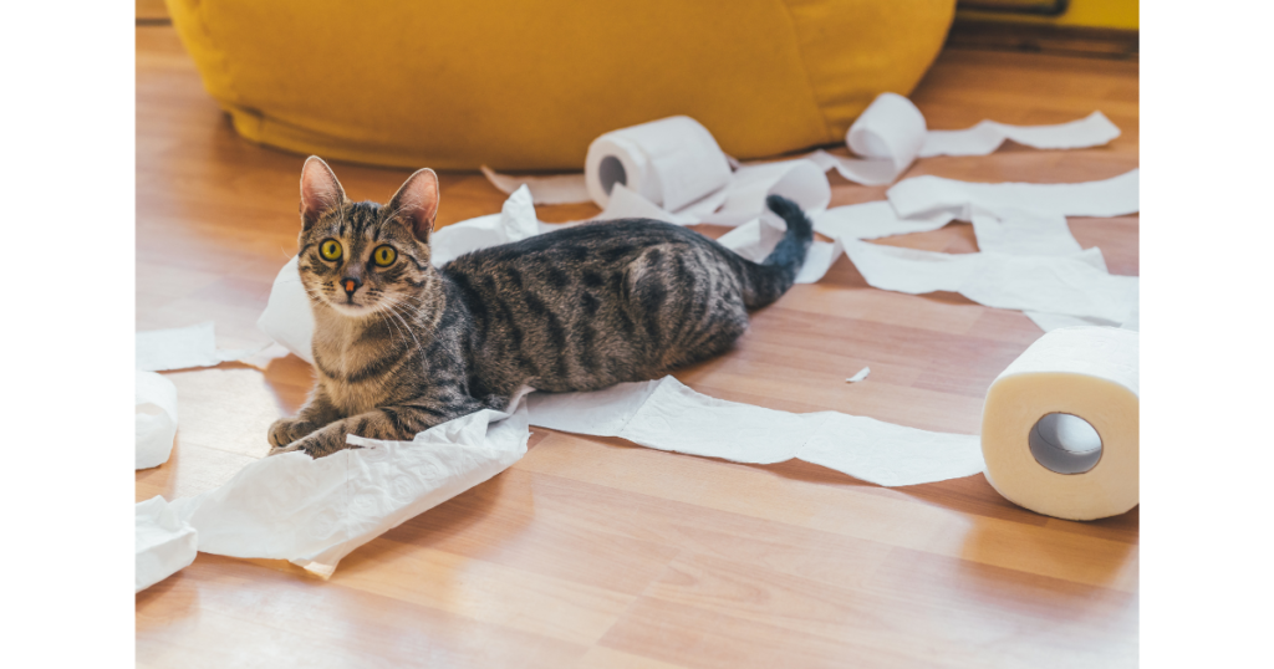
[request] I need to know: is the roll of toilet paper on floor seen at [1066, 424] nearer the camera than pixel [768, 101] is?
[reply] Yes.
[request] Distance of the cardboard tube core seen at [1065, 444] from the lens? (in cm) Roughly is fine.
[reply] That's 96 cm.
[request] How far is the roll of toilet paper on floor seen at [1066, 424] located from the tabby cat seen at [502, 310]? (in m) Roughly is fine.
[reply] 0.39 m or so.
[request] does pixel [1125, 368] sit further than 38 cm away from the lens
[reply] Yes.
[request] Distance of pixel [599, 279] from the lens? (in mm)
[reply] 1117 mm or so.
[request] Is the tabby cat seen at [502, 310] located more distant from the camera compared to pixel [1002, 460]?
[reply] Yes.
